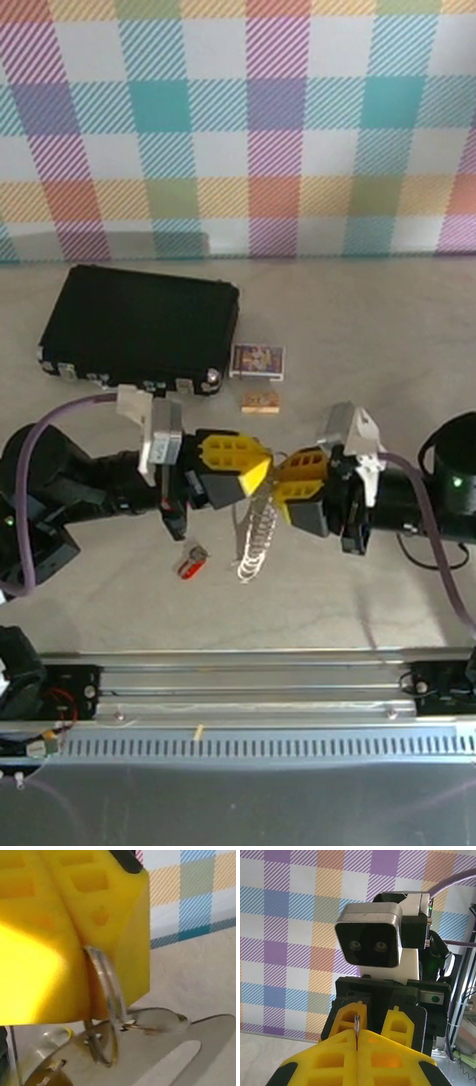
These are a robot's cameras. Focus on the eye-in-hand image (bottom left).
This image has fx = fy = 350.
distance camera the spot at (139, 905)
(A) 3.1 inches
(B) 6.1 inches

(A) 3.1 inches

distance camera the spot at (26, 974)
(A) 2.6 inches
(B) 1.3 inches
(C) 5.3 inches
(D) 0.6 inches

(A) 2.6 inches

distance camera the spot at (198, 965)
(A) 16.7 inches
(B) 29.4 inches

(B) 29.4 inches

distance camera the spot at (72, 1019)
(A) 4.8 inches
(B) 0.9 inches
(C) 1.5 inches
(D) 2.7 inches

(D) 2.7 inches

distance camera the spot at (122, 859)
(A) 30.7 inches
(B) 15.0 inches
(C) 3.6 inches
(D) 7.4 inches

(C) 3.6 inches

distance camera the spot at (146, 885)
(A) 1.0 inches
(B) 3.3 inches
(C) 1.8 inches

(B) 3.3 inches

